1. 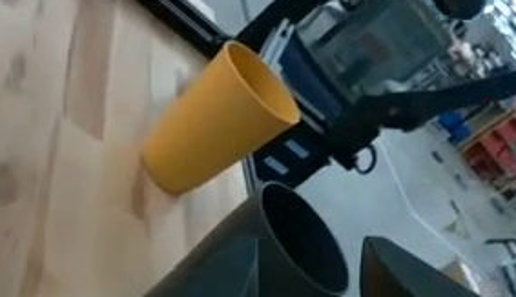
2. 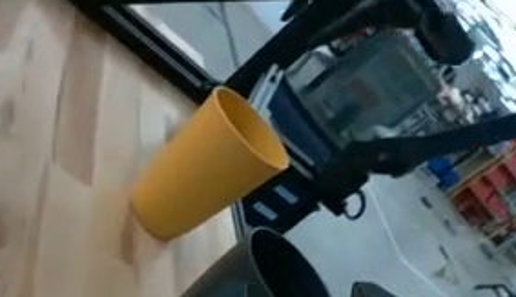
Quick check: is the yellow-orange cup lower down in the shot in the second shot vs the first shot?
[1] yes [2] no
1

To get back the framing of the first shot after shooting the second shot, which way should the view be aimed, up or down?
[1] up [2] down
2

